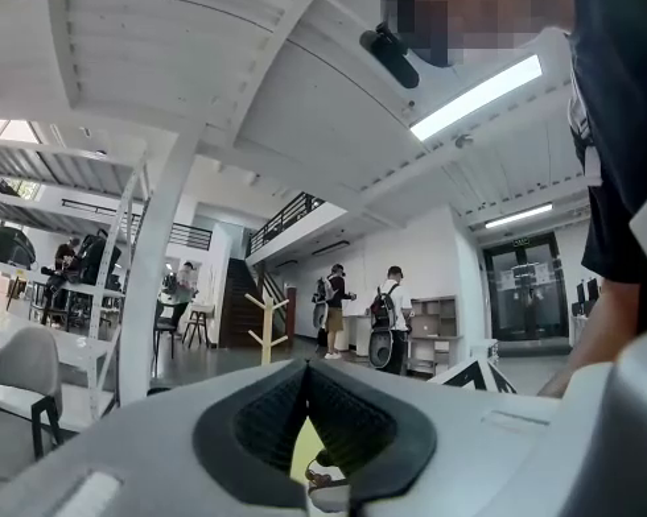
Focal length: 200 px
Relative to the camera, point (x=304, y=148) sits at a depth of 7 feet.
In the real scene, point (x=487, y=325) and point (x=446, y=305) are separated by 6 feet, point to point.
The camera is separated from point (x=206, y=127) by 5 feet.
The direct distance between point (x=206, y=127) and point (x=411, y=201) works out to 10 feet.
When point (x=446, y=212) and point (x=436, y=96) are compared by camera distance, the farther is point (x=446, y=212).
Point (x=446, y=305) is at a depth of 9 feet.
The depth of point (x=487, y=325) is 11 feet.
